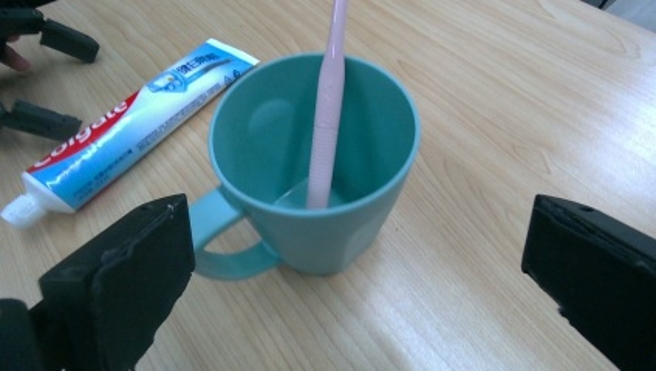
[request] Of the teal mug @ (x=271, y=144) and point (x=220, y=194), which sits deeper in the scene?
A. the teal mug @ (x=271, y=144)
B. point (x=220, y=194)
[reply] A
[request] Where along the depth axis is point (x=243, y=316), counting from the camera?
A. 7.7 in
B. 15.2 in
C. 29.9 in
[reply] A
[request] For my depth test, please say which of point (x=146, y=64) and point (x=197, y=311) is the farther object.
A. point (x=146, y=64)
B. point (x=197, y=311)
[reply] A
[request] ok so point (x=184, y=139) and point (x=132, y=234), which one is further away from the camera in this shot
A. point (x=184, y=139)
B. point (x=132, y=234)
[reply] A
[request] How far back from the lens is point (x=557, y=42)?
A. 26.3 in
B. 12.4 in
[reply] B
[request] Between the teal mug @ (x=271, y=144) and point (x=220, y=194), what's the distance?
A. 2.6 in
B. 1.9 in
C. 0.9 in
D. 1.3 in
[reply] A
